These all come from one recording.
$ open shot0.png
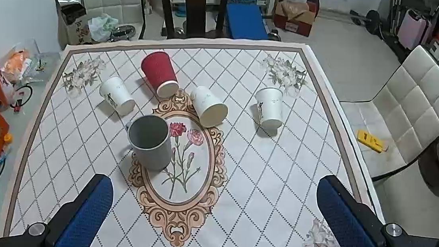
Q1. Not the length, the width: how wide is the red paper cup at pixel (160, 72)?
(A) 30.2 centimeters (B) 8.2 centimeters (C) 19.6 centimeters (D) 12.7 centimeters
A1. B

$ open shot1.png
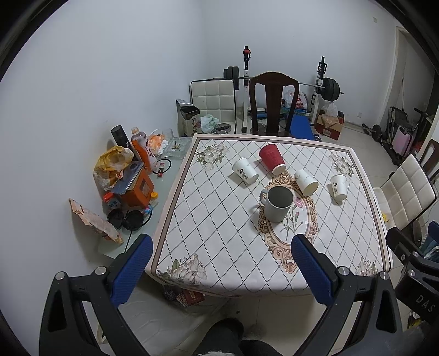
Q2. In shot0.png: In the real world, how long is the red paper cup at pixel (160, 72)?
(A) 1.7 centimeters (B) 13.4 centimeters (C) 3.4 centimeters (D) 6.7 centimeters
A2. B

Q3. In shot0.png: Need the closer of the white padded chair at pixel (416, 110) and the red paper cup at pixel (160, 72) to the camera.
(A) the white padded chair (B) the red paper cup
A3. B

